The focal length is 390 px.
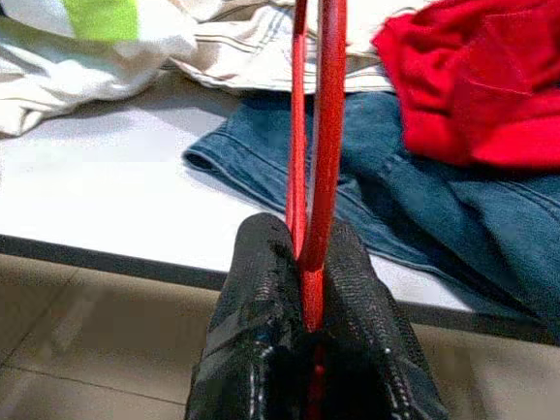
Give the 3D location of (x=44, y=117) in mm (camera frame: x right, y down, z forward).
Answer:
(-202, -78, 321)

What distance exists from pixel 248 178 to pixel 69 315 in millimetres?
941

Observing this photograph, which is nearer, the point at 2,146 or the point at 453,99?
the point at 453,99

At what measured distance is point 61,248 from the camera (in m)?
0.210

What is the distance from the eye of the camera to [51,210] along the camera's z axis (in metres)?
0.231

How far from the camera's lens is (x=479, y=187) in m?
0.197

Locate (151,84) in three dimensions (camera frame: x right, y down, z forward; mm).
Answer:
(-134, -130, 396)

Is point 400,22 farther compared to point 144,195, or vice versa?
point 400,22

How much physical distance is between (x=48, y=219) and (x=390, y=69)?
25.8 centimetres

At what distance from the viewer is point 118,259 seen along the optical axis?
210mm

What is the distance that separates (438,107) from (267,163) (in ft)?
0.385

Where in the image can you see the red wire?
[318, 151]

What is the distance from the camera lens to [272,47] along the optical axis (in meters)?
0.367

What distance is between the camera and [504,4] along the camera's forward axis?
261 millimetres

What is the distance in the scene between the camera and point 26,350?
909mm

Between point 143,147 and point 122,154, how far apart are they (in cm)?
1.8

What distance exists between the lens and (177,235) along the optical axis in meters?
0.226

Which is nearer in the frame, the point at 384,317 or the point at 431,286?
the point at 384,317
